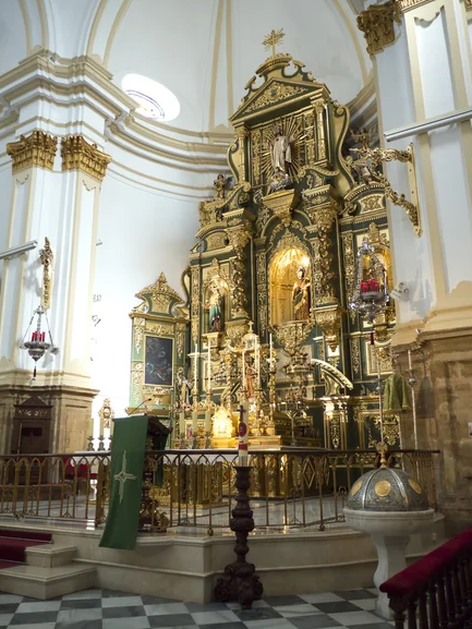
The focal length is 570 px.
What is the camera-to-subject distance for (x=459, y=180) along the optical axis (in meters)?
7.68

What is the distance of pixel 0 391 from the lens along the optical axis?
11702 millimetres

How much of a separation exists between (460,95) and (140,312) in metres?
9.37

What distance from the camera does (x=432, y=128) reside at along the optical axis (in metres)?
7.86

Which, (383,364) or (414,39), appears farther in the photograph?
(383,364)

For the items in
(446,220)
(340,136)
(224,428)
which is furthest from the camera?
(340,136)

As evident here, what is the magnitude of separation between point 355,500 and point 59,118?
12.1m

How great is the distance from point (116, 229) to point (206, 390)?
4838 millimetres

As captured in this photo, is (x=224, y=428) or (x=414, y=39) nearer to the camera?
(x=414, y=39)

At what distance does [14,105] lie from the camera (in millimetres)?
13711

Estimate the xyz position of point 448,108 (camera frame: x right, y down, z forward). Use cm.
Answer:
(299, -290, 796)

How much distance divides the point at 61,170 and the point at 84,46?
3227 mm

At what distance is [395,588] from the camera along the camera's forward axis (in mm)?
2794

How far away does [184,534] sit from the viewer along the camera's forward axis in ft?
18.8

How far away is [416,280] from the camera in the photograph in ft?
26.7

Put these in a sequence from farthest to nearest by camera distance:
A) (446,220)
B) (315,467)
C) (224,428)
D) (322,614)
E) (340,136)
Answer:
(340,136) > (224,428) > (446,220) > (315,467) > (322,614)

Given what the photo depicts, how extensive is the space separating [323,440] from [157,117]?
10.9 m

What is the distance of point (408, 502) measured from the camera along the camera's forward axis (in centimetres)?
439

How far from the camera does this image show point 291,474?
30.4 ft

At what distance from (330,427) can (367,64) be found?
9.44 m

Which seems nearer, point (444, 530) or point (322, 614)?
point (322, 614)

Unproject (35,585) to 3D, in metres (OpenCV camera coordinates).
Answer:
(-1.94, 2.62, 5.48)

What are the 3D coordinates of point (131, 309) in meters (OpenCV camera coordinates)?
(-2.73, -0.14, 14.79)
